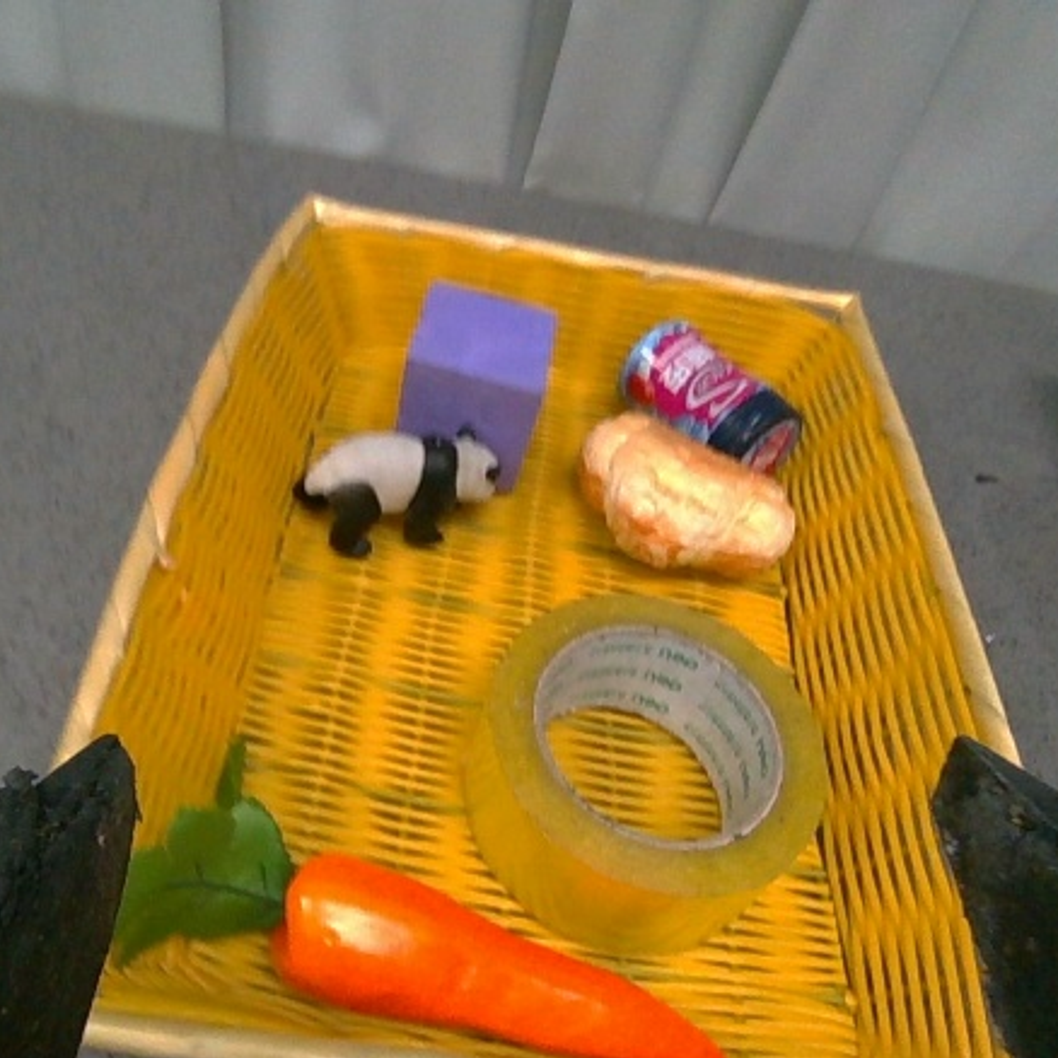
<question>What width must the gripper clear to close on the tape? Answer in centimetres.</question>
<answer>11.8 cm</answer>
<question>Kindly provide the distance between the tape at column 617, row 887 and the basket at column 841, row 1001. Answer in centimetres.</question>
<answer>10.1 cm</answer>
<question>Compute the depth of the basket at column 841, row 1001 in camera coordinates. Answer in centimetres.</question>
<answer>31.3 cm</answer>
